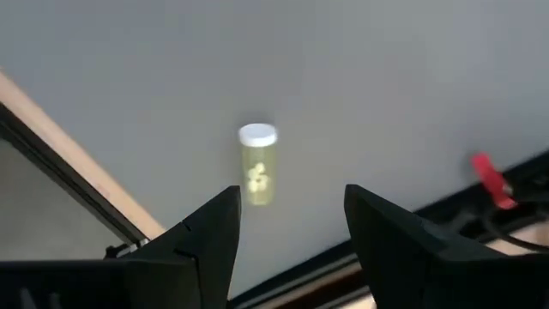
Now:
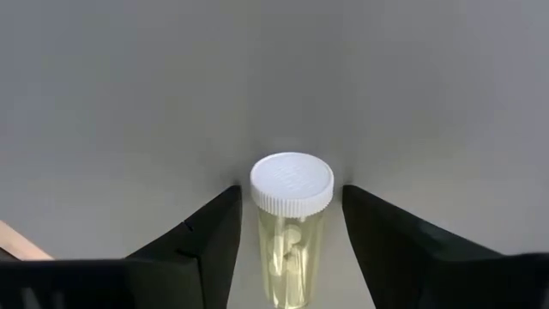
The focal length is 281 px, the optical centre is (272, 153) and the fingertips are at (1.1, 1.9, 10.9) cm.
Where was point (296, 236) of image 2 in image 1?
[262, 169]
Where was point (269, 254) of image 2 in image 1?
[248, 178]
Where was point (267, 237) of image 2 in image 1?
[247, 168]
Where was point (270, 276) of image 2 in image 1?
[250, 191]
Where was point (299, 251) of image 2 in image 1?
[264, 178]
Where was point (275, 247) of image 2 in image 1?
[251, 175]
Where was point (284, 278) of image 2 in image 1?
[257, 193]
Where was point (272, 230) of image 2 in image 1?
[249, 165]
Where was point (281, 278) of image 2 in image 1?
[256, 193]
